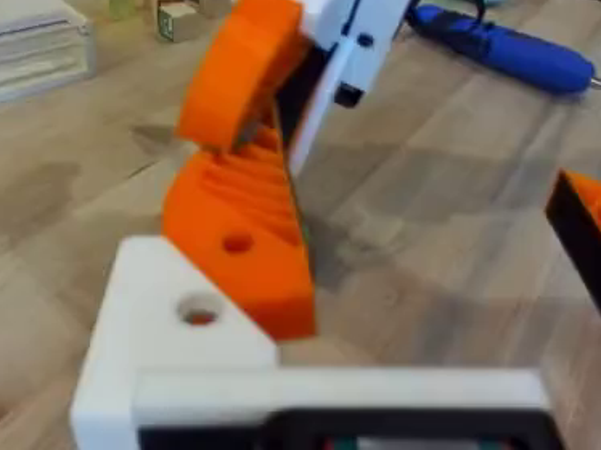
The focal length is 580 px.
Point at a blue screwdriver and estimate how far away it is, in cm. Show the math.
Pixel: (531, 58)
Endpoints: (504, 72), (517, 32)
Apparent size = √((517 − 504)² + (72 − 32)²) = 42 px
Real size ≈ 4.3 cm
Depth = focal length × real size / apparent size = 580 × 4.3 / 42 = 59.4 cm
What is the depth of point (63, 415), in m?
0.287
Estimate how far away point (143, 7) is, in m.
0.670
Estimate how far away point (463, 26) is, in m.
0.637
